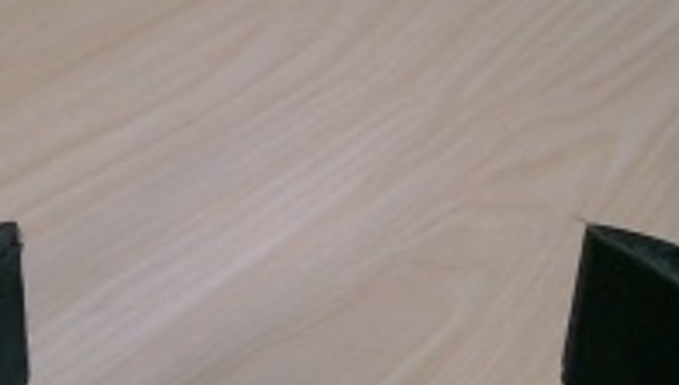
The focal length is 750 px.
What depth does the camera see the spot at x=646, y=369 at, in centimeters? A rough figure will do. 9
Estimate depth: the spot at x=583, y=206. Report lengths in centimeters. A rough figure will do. 33
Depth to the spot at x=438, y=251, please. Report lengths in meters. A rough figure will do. 0.30
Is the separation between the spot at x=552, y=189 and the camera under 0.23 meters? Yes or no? No
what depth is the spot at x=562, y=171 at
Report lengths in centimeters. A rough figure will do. 34
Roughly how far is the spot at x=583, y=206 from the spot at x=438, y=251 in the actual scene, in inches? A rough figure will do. 3
